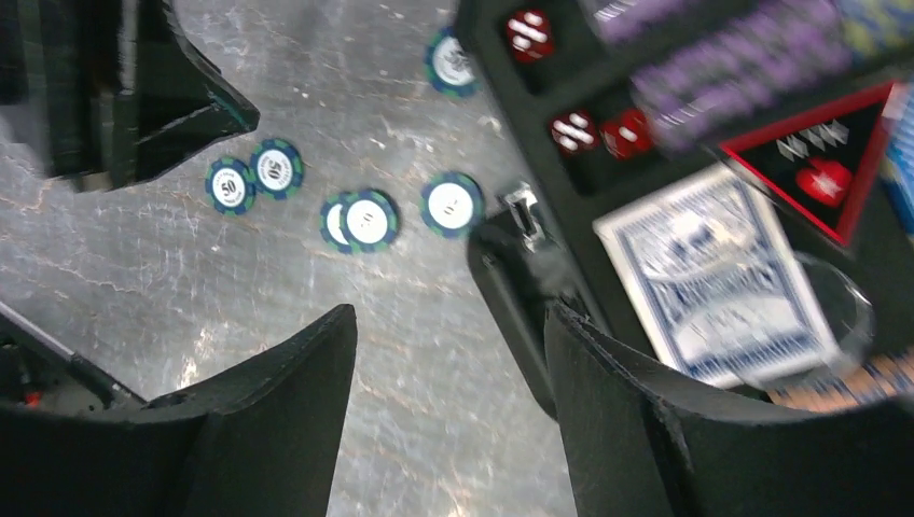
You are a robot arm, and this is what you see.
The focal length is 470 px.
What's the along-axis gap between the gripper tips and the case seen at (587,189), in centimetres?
8.2 cm

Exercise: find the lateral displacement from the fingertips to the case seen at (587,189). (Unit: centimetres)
right 6.4 cm

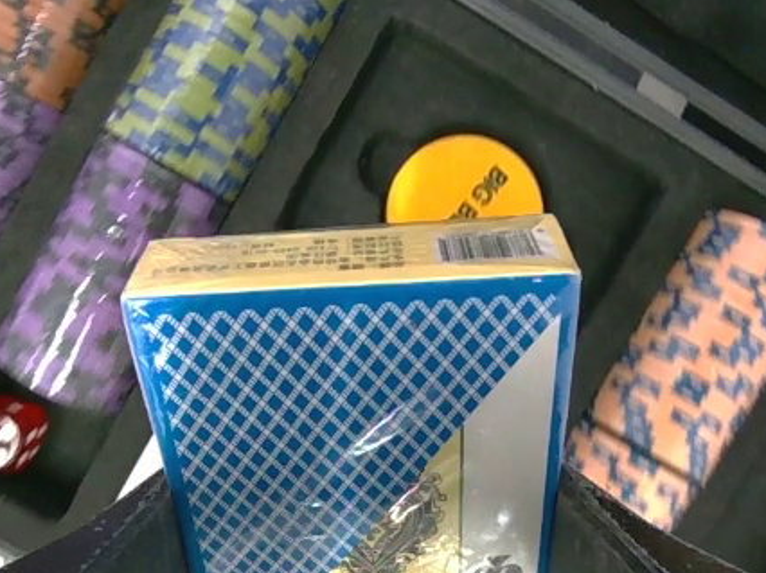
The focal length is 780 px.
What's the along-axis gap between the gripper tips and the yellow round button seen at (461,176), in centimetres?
11.0 cm

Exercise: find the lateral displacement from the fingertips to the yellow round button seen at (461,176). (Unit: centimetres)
right 2.6 cm

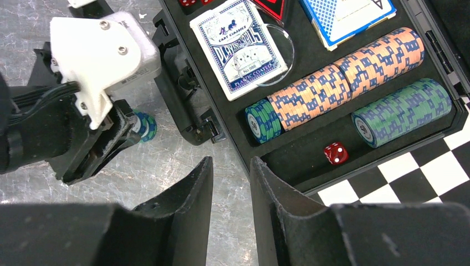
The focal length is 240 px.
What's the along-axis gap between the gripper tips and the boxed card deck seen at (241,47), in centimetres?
13.2 cm

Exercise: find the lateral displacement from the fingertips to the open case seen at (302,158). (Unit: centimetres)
right 7.6 cm

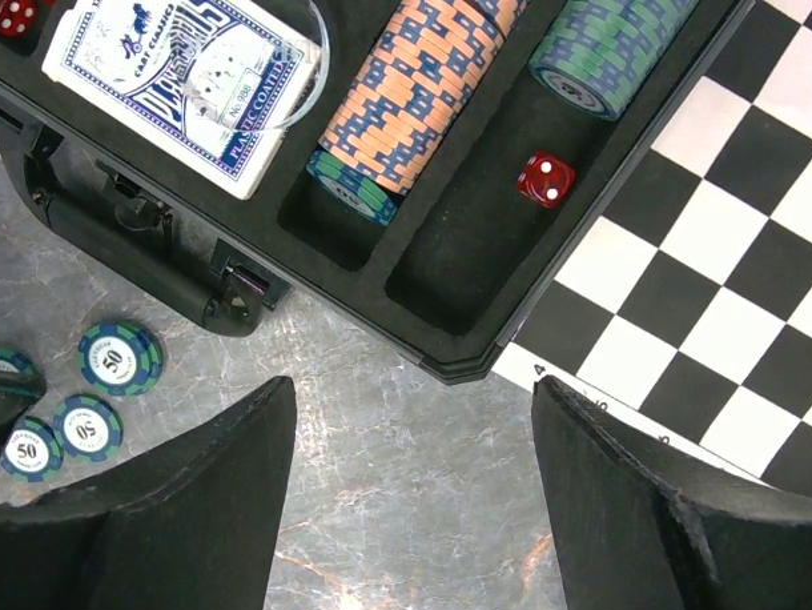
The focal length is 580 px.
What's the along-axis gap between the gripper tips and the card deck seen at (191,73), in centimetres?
12.5 cm

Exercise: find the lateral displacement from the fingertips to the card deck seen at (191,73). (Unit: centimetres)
left 8.3 cm

